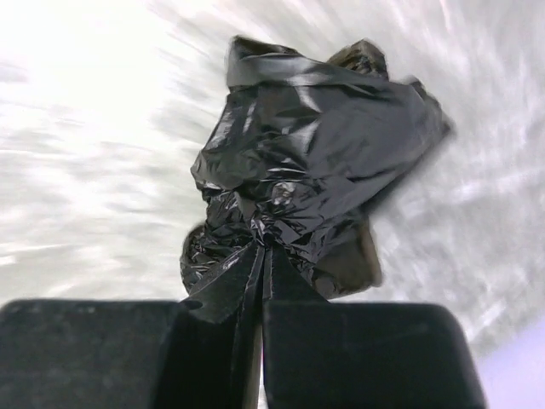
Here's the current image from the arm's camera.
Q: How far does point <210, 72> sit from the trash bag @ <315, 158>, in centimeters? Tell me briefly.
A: The distance from the trash bag @ <315, 158> to point <210, 72> is 11.9 cm.
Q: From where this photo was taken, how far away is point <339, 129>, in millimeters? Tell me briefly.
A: The camera sees point <339, 129> at a depth of 140 mm.
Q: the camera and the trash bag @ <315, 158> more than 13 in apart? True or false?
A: false
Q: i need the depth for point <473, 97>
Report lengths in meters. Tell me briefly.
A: From the viewpoint of this photo, point <473, 97> is 0.228 m away.
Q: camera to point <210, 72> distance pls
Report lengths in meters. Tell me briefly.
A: Looking through the camera, point <210, 72> is about 0.216 m away.
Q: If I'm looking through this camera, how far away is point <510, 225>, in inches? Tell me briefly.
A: The camera sees point <510, 225> at a depth of 10.7 in.
